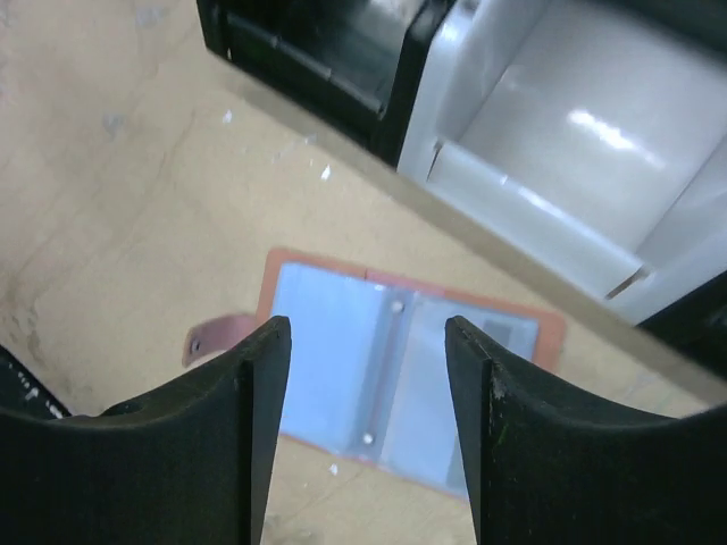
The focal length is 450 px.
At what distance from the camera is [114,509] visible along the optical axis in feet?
0.179

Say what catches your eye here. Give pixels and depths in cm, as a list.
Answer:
- card holder [341, 392]: 23.8 cm

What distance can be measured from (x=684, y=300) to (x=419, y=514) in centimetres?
16.7

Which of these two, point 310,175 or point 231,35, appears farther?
point 310,175

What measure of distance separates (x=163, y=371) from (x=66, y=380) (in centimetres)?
8.1

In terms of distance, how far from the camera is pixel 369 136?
7.83 inches

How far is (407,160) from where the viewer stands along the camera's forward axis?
0.194m

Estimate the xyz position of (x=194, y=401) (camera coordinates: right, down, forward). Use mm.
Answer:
(-31, 22, 79)

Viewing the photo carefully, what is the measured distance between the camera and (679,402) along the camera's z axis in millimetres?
202

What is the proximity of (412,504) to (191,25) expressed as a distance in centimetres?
30.2

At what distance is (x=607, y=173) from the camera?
0.204 meters

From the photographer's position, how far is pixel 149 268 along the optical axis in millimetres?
278

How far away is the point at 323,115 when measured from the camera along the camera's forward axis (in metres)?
0.209

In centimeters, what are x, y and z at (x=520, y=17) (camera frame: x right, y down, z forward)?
(6.4, -11.1, 18.8)

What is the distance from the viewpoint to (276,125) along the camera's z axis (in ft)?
0.821

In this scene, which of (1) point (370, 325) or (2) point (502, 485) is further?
(1) point (370, 325)

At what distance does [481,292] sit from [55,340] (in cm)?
28.5

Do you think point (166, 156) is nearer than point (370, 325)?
No
